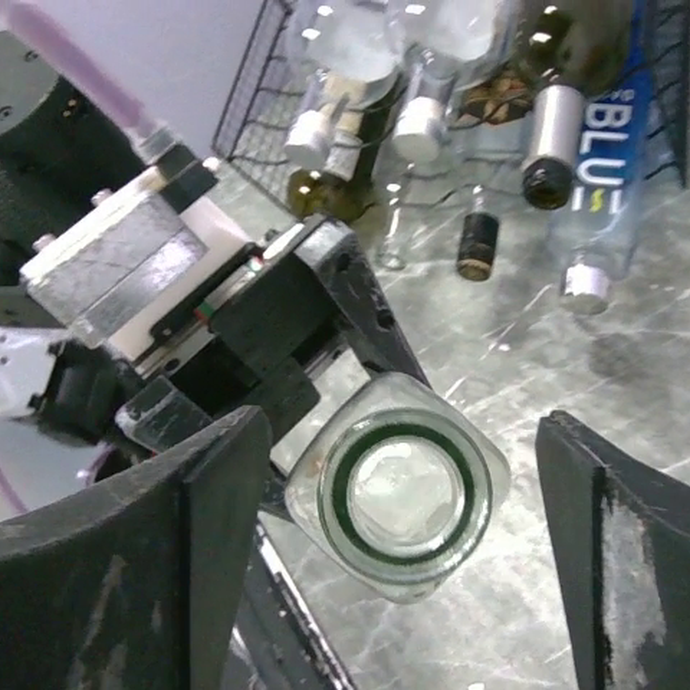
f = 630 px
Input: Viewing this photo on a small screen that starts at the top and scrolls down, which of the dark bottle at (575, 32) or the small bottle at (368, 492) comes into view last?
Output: The small bottle
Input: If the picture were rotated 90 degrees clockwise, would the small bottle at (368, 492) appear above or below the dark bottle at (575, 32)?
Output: Above
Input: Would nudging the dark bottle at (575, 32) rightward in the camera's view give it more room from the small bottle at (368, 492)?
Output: Yes
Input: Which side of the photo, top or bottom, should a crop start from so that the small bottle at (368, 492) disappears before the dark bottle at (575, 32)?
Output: Bottom
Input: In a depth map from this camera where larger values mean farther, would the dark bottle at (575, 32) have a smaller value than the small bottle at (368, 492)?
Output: No
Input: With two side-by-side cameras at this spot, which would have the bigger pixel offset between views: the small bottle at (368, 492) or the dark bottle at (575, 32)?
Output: The small bottle
